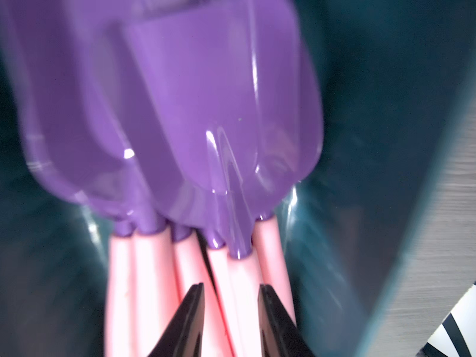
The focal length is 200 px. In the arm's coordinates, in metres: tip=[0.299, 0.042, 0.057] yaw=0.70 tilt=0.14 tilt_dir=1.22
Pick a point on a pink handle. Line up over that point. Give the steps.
Pink handle: at (189, 261)
Spot straight below the gripper: (233, 268)
Error right in the image ≈ -0.024 m
Error up in the image ≈ 0.003 m
Image right, in the arm's axes = (cos(yaw), sin(yaw)) = (cos(0.70), sin(0.70)) = (0.765, 0.644)
Image up, in the arm's axes = (-sin(yaw), cos(yaw)) = (-0.644, 0.765)
Move = error right · image right + error up · image up = -0.024 · (0.765, 0.644) + 0.003 · (-0.644, 0.765) = (-0.020, -0.013) m
New position = tip + move = (0.299, 0.042) + (-0.020, -0.013) = (0.279, 0.029) m
Length of the move = √((-0.020)² + (-0.013)²) = 0.024 m
Lined up already (within 0.02 m)? 0.024 ≥ 0.02, so no
